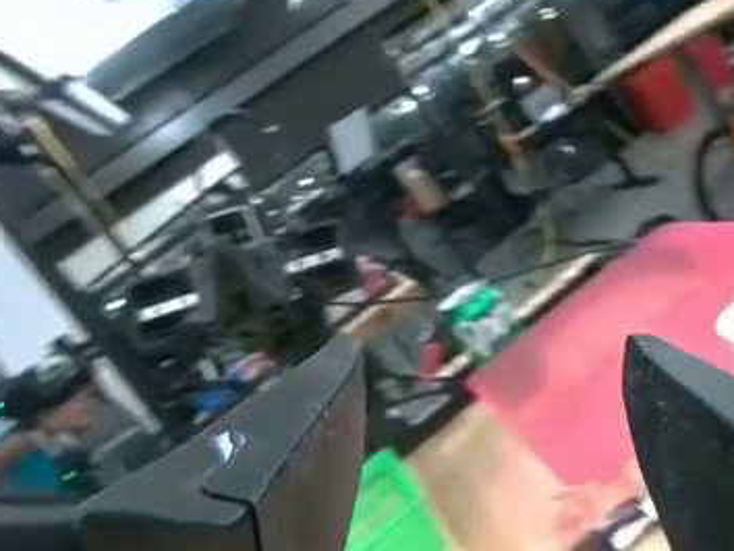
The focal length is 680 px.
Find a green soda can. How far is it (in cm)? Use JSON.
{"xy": [477, 311], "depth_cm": 65.9}
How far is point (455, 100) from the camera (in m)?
4.399
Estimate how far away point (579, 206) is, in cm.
463.1
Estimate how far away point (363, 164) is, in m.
4.230
